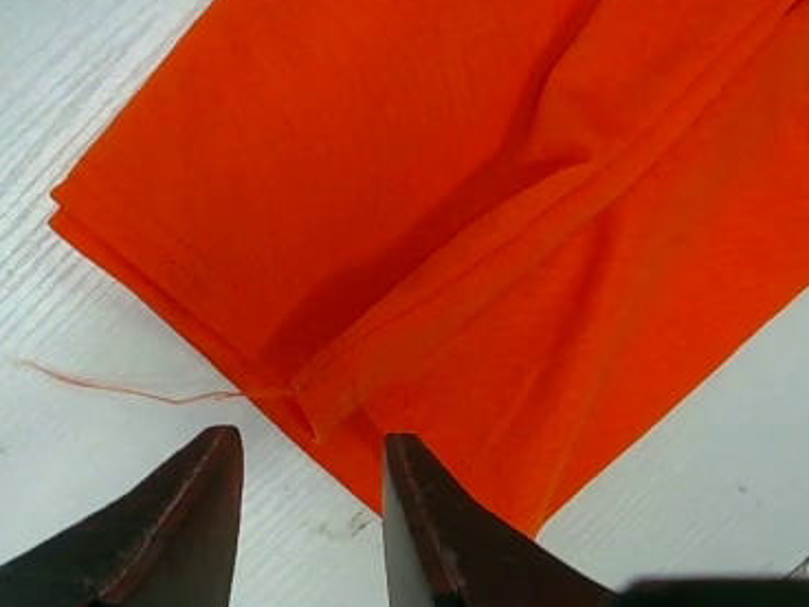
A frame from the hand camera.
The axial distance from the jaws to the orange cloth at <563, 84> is 14.6 cm.
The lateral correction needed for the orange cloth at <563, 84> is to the right.
